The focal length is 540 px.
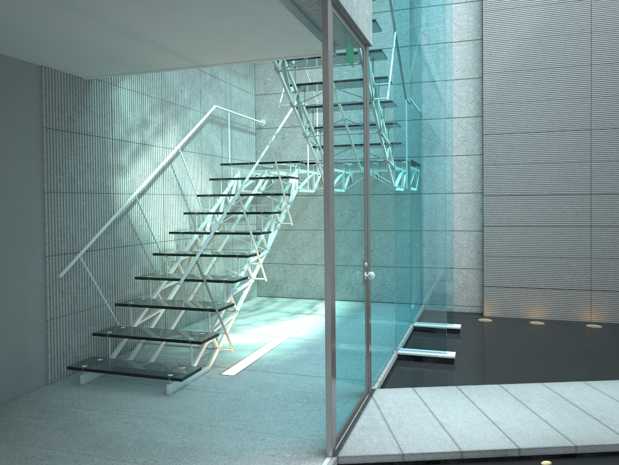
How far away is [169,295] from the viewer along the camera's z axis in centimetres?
432

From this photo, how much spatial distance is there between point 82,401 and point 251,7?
93.0 inches

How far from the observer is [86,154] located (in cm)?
371

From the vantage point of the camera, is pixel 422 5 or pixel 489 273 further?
pixel 489 273

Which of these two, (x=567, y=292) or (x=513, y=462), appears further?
(x=567, y=292)

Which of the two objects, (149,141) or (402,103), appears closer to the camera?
(402,103)

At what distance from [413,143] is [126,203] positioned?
2185 mm

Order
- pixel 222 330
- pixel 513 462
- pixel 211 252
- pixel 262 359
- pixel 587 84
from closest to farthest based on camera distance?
pixel 513 462, pixel 262 359, pixel 211 252, pixel 222 330, pixel 587 84

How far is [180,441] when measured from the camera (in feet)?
8.37

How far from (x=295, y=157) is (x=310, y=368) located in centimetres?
315

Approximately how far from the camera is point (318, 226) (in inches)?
245

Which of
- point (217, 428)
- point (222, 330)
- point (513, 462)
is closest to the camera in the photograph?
point (513, 462)

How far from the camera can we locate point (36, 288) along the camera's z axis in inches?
130

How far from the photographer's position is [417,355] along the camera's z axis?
3981 millimetres

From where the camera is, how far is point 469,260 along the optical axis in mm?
5721

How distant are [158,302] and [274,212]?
1226mm

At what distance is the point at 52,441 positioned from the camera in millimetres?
2565

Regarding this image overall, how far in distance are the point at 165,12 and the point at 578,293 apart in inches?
183

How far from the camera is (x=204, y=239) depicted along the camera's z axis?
4852mm

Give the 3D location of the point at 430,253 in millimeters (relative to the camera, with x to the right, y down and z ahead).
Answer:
(903, 298, 3990)

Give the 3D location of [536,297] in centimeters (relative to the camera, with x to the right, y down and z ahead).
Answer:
(227, 84, 536)

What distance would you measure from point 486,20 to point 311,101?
80.6 inches

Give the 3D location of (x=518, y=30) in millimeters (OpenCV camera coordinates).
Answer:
(2090, -1826, 5345)
